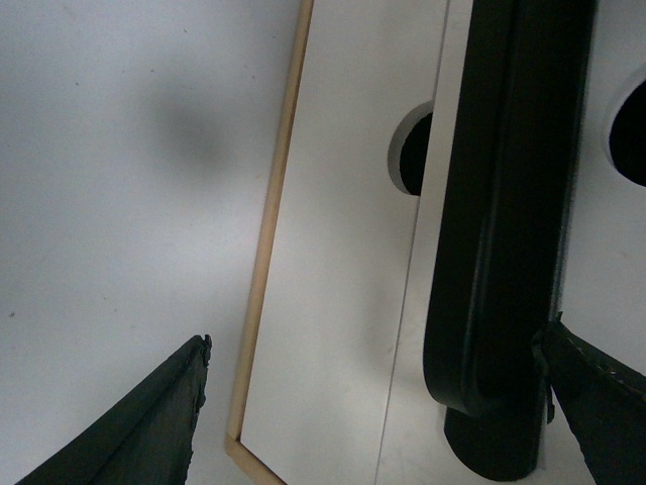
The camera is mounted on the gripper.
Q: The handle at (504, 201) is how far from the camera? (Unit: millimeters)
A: 102 mm
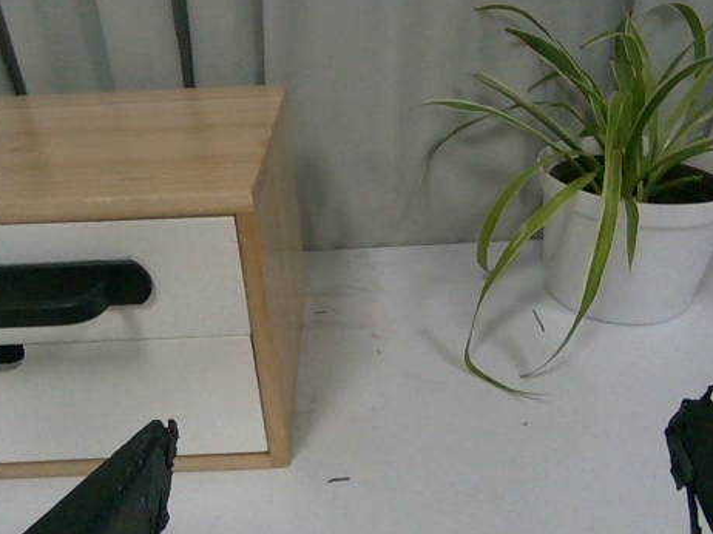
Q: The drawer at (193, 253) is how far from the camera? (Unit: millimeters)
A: 344 mm
